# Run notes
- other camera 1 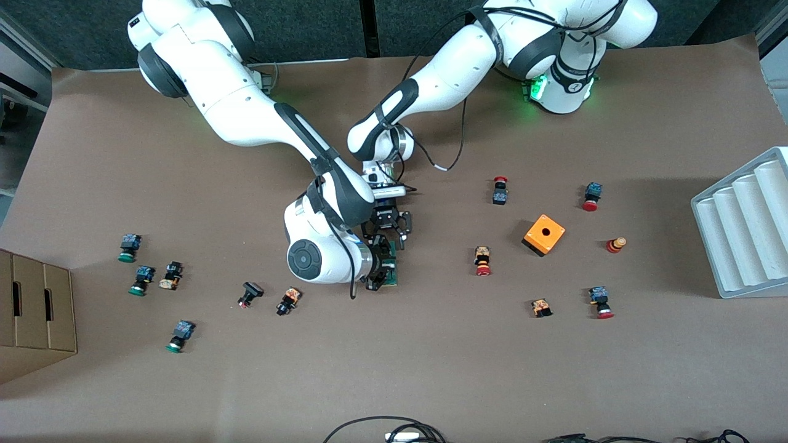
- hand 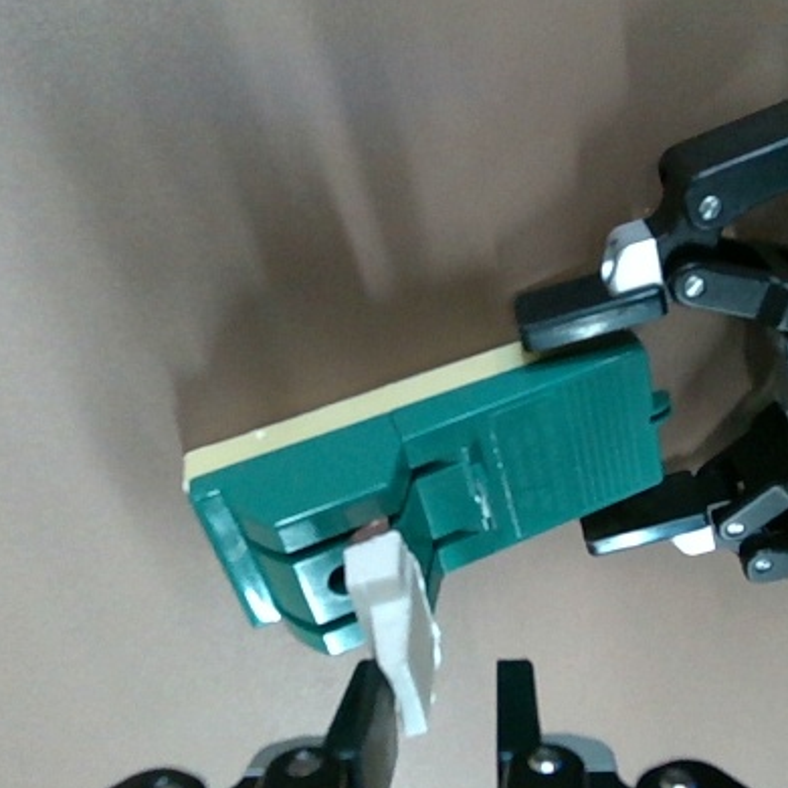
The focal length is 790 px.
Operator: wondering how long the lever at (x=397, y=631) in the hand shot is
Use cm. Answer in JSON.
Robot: {"result_cm": 3.6}
